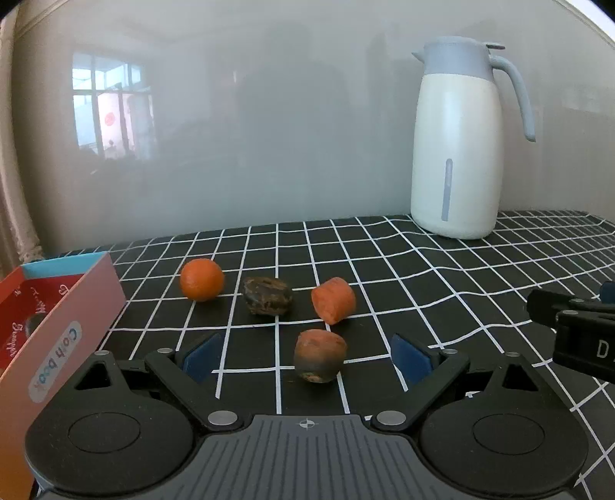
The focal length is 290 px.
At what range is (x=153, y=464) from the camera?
1.61 inches

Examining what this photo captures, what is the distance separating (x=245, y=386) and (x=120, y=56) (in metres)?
0.503

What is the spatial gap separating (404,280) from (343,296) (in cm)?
8.8

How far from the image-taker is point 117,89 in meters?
0.316

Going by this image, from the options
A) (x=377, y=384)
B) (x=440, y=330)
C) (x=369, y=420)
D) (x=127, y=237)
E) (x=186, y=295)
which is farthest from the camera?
(x=127, y=237)

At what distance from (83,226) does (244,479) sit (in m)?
0.561

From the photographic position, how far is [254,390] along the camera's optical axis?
165 mm

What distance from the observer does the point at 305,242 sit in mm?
352

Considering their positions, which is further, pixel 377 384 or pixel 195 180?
pixel 195 180

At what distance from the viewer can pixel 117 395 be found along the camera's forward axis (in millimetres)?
61

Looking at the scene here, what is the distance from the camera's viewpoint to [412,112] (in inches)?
14.61

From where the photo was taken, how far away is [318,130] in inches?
15.00

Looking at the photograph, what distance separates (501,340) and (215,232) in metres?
0.373

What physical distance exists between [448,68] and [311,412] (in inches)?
14.66

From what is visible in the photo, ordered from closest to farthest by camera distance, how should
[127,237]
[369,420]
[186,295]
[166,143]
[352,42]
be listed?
[369,420] → [186,295] → [352,42] → [166,143] → [127,237]

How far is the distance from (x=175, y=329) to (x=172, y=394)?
16.6 cm

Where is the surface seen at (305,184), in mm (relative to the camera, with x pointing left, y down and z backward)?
(5, -123, -415)

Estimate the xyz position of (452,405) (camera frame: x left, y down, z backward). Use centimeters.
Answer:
(-3.7, 3.6, -6.1)

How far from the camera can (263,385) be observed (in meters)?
0.169

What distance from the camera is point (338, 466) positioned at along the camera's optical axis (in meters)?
0.046

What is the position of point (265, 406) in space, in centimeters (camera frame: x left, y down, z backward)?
(2.6, 8.2, -15.4)

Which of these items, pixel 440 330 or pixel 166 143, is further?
pixel 166 143

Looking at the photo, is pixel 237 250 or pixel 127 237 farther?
pixel 127 237
